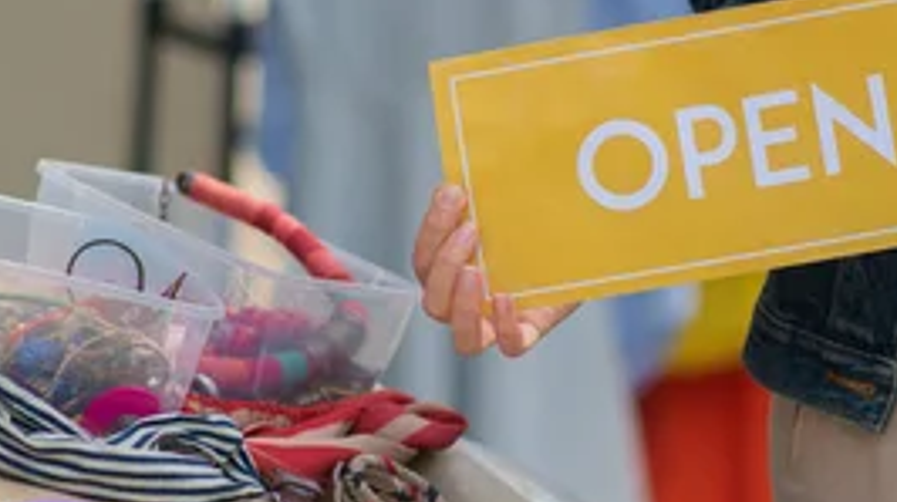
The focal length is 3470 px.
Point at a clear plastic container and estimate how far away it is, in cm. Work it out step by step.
Pixel: (251, 288)
Edges: (38, 166), (386, 368)
Span in the image = √((386 - 38)² + (368 - 166)²) = 402 px
True span ≈ 22.1 cm
Depth = focal length · true span / span in the image = 3470 · 22.1 / 402 = 190.8 cm
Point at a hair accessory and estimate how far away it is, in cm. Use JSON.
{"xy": [72, 446], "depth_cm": 168.2}
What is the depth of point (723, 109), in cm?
174.0
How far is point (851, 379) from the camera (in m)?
1.83
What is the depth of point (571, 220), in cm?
174.2
